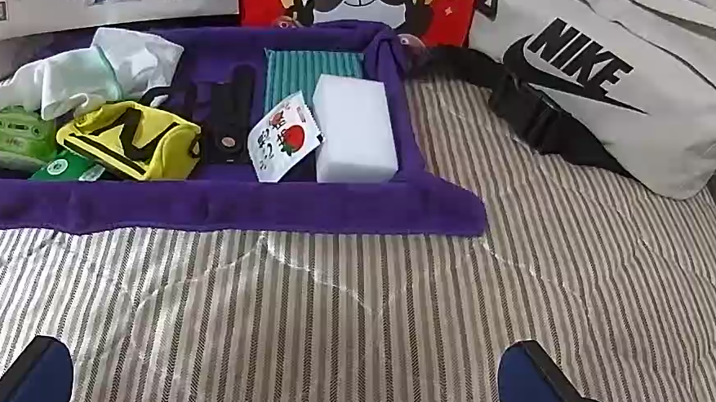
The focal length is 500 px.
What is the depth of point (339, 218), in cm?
33.5
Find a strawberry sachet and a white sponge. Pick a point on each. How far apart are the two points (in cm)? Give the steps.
Strawberry sachet: at (285, 137), depth ~ 36.0 cm
White sponge: at (354, 125), depth ~ 34.6 cm
Gap in the image plane ~ 4.9 cm
Depth gap = 36.0 - 34.6 = 1.4 cm
Total distance = sqrt(gap in the image plane**2 + depth gap**2) = sqrt(4.9**2 + 1.4**2) = 5.1 cm
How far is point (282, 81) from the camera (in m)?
0.425
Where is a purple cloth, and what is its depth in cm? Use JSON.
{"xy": [211, 206], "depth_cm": 33.4}
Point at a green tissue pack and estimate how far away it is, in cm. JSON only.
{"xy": [11, 133], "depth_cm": 35.2}
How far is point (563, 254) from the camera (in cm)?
32.5
